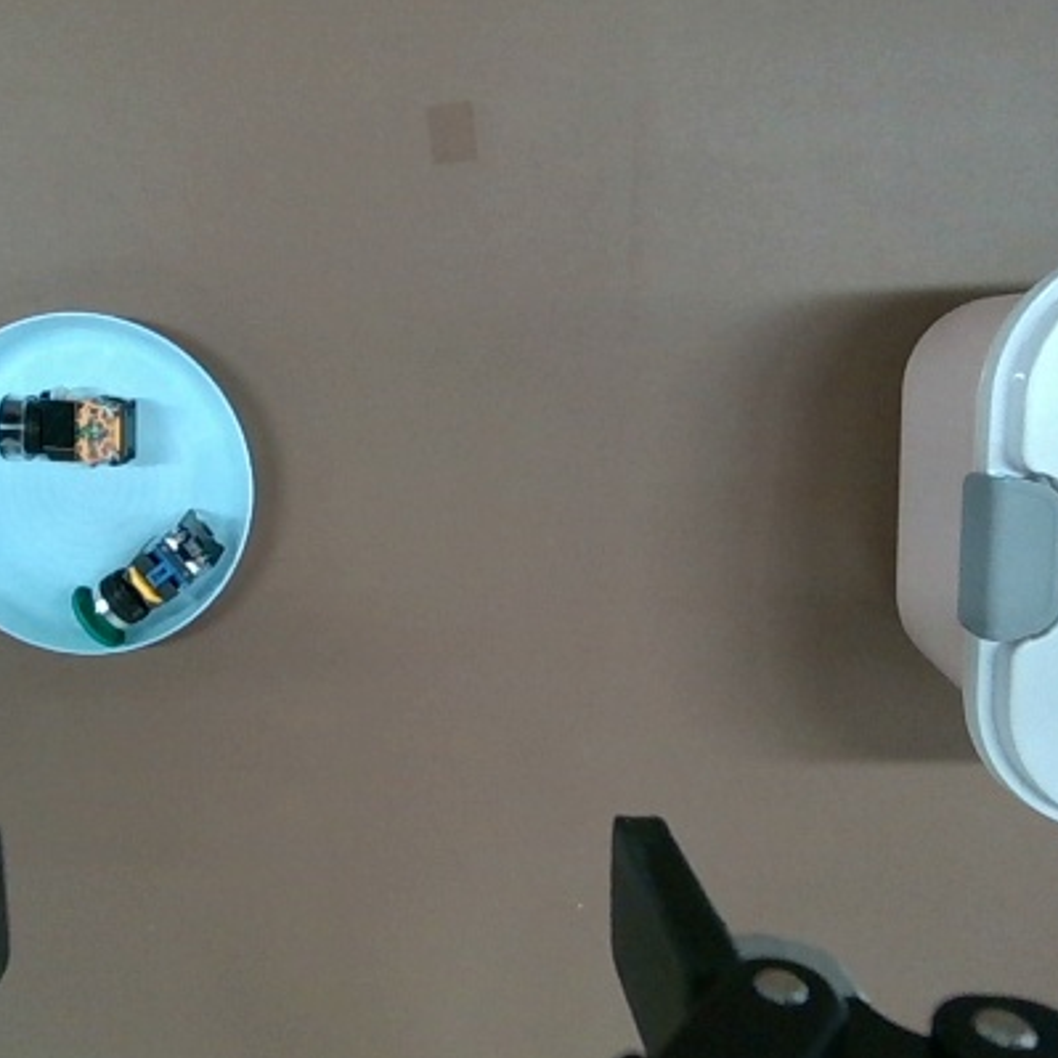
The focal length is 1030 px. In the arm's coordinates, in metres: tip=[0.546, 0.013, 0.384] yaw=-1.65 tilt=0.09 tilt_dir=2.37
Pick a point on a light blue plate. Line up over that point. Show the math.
Light blue plate: pixel (19, 534)
Where the gripper would land: (402, 452)
Error right in the image ~ -0.211 m
Error up in the image ~ -0.042 m
Image right, in the arm's axes = (cos(yaw), sin(yaw)) = (cos(-1.65), sin(-1.65)) = (-0.079, -0.997)
Image up, in the arm's axes = (-sin(yaw), cos(yaw)) = (0.997, -0.079)
Move = error right * image right + error up * image up = -0.211 * (-0.079, -0.997) + (-0.042) * (0.997, -0.079) = (-0.025, 0.214) m
Goal = tip + move = (0.546, 0.013) + (-0.025, 0.214) = (0.521, 0.227) m
Distance to move = sqrt((-0.025)**2 + 0.214**2) = 0.215 m
Lined up before moving (within 0.02 m)? 0.215 >= 0.02, so no
